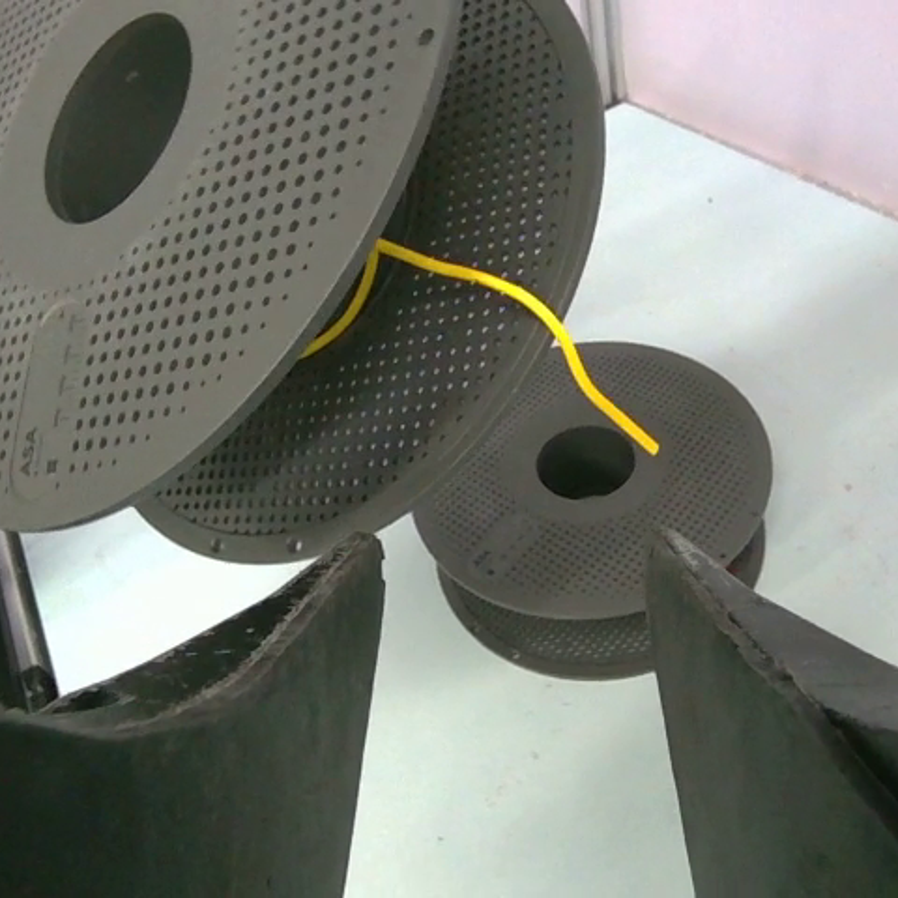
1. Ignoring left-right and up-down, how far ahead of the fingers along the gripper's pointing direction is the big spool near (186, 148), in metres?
0.079 metres
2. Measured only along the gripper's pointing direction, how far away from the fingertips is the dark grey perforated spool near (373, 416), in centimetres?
5.5 centimetres
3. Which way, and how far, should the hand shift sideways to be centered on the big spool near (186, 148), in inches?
2.8 inches to the left
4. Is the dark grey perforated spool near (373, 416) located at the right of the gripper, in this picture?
no
